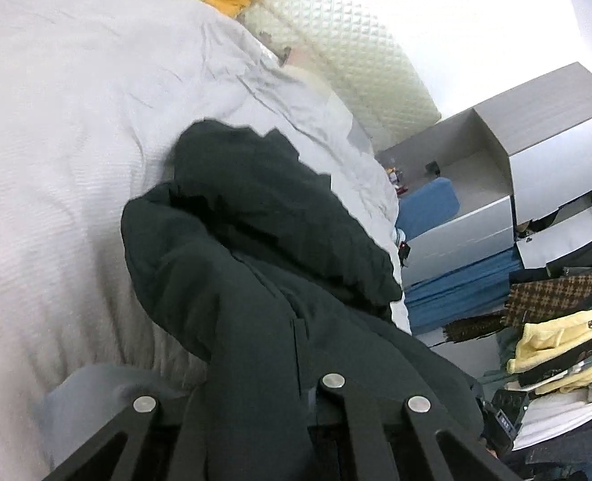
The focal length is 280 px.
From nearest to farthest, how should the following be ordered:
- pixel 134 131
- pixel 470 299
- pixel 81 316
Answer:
pixel 81 316
pixel 134 131
pixel 470 299

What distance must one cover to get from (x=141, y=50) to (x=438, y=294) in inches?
101.42

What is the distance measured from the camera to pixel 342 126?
1.142 metres

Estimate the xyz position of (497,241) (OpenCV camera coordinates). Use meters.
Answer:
(1.568, -0.016, 1.750)

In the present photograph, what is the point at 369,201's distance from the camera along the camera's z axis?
3.756 feet

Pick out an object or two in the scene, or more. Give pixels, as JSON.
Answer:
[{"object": "pale grey-white cover", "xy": [25, 175]}, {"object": "large black padded jacket", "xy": [259, 257]}]

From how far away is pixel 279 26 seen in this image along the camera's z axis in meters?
1.016

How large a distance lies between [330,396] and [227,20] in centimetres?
95.7

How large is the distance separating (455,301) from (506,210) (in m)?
0.998

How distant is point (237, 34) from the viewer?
66.8cm

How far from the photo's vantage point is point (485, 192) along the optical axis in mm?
1461

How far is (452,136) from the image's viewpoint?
1.524 metres

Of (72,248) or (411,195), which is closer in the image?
(72,248)

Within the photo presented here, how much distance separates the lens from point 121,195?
1.098ft

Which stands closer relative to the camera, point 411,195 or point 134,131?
point 134,131

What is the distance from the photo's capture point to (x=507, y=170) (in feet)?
4.012

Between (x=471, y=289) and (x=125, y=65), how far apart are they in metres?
2.605

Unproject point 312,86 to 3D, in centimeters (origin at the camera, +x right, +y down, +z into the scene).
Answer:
(7.6, -63.9, 103.2)
